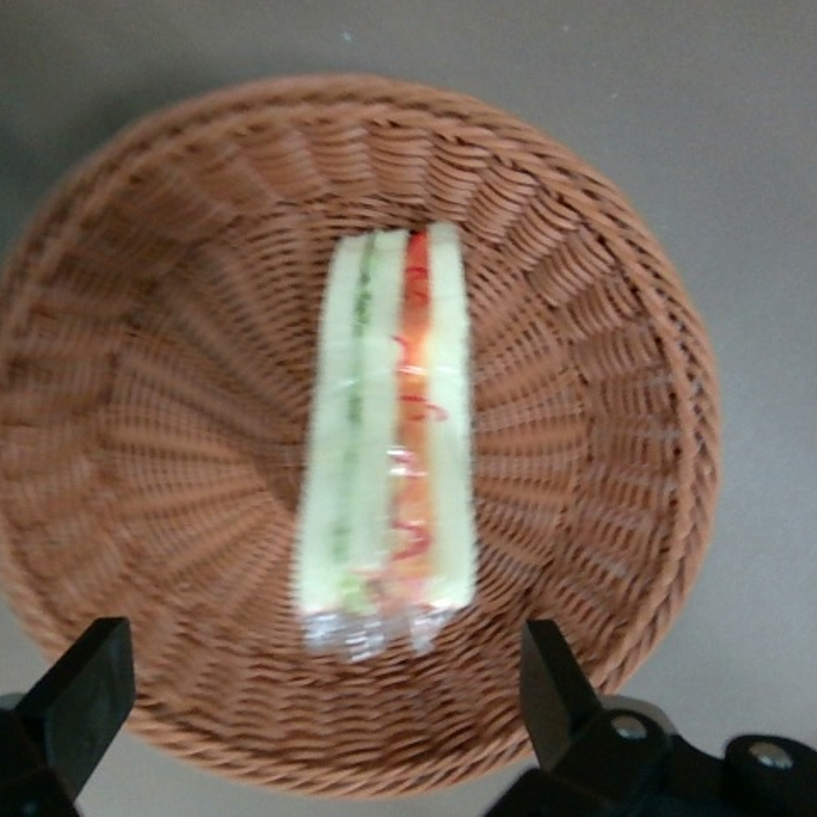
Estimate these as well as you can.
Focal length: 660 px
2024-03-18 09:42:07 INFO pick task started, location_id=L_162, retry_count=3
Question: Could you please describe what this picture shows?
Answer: A sandwich in clear wrapping lies in a round brown woven basket on a grey surface, with two black gripper fingers at the bottom of the view.

Question: Along the approach vector, what's the offset from the TCP to the basket at pixel x=87, y=428? Roughly is fine.
Answer: Ignoring sideways offset, the basket at pixel x=87, y=428 is ahead of the fingertips along the approach axis by 134mm.

Question: up or down, end-effector frame, gripper line to the basket at pixel x=87, y=428, how far
Roughly is fine.
Answer: To bring the jaws onto the basket at pixel x=87, y=428 vertically in the wrist view, the gripper should travel 26mm up.

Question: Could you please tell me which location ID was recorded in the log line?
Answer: The location ID recorded was L_162.

Question: need to line up on the sandwich at pixel x=390, y=443, how much each way
Roughly is fine.
Answer: Centering the claw on the sandwich at pixel x=390, y=443 means moving it 15mm right and 38mm up.

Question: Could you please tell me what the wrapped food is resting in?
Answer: The wrapped sandwich is in the woven basket.

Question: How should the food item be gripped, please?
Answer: Gently, without squashing it.

Question: How far must the end effector move forward until its tips are level with the sandwich at pixel x=390, y=443? Roughly is fine.
Answer: Depth-wise, along the approach, the sandwich at pixel x=390, y=443 lies in front of the fingers by 44mm.

